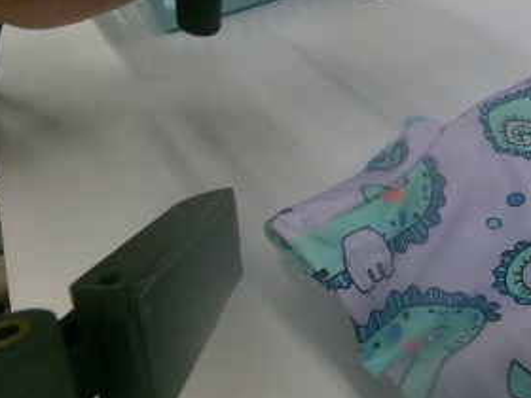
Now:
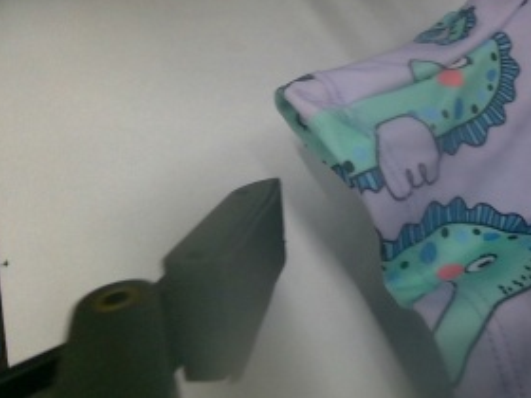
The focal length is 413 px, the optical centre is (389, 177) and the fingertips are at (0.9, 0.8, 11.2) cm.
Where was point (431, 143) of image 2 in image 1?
[384, 246]
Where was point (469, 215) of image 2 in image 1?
[423, 298]
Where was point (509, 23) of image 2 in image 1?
[433, 148]
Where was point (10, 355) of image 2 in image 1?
out of view
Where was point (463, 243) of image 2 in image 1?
[421, 321]
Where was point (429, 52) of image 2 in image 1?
[376, 177]
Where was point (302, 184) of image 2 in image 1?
[288, 294]
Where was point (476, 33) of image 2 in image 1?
[409, 158]
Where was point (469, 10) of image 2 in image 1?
[402, 142]
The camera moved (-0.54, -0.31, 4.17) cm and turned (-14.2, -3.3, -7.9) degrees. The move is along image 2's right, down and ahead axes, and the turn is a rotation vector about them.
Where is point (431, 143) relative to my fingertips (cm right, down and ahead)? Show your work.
Same point in image 1: (384, 246)
Lens distortion: small
Corrected for the turn = (384, 246) rotated by (14.2, 3.3, 7.9) degrees = (405, 144)
Shift in x = 405 − 431 = -26 px
Pixels from centre = 405 − 389 = 16 px
Depth = (focal length × move right − pixels from centre × move ahead) / shift = (413 × (-0.54) − 16 × 4.17) / (-26) = (-223.02 − 66.72) / (-26) = -289.74 / (-26) = 11.1 cm
Right of the camera = (x − centre x) × depth / focal length = (431 − 389) × 11.1 / 413 = 1.1 cm
Down from the camera = (y − centre y) × depth / focal length = (143 − 177) × 11.1 / 413 = -0.9 cm
Offset = (right, down, depth) − fingertips = (1.1, -0.9, 11.1) − (0.9, 0.8, 11.2) = (0.2, -1.7, -0.1) cm
Between the fingers? maybe
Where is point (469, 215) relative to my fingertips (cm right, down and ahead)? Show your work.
Same point in image 1: (423, 298)
Lens distortion: small
Corrected for the turn = (423, 298) rotated by (14.2, 3.3, 7.9) degrees = (436, 198)
Shift in x = 436 − 469 = -33 px
Pixels from centre = 436 − 389 = 47 px
Depth = (focal length × move right − pixels from centre × move ahead) / shift = (413 × (-0.54) − 47 × 4.17) / (-33) = (-223.02 − 195.99) / (-33) = -419.01 / (-33) = 12.7 cm
Right of the camera = (x − centre x) × depth / focal length = (469 − 389) × 12.7 / 413 = 2.5 cm
Down from the camera = (y − centre y) × depth / focal length = (215 − 177) × 12.7 / 413 = 1.2 cm
Offset = (right, down, depth) − fingertips = (2.5, 1.2, 12.7) − (0.9, 0.8, 11.2) = (1.6, 0.4, 1.5) cm
Between the fingers? maybe
